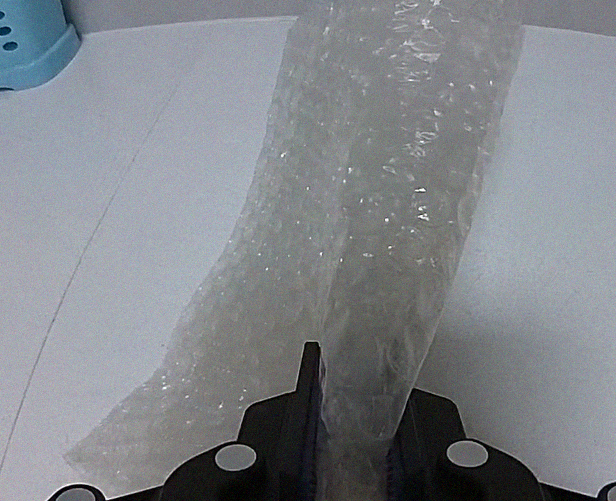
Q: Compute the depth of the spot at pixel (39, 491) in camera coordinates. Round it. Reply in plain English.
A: From the viewpoint of this photo, the spot at pixel (39, 491) is 17 cm away.
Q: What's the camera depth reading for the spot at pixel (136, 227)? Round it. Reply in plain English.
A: Relative to the camera, the spot at pixel (136, 227) sits at a depth of 25 cm.
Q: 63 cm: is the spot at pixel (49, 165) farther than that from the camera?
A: no
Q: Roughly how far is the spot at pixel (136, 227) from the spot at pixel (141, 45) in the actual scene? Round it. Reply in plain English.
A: The spot at pixel (136, 227) and the spot at pixel (141, 45) are 20 cm apart.
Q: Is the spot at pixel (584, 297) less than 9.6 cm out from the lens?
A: no
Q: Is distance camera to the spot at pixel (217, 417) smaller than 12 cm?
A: no
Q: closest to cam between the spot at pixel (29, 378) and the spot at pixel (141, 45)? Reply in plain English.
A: The nearer to the camera, of the spot at pixel (29, 378) and the spot at pixel (141, 45), is the spot at pixel (29, 378).
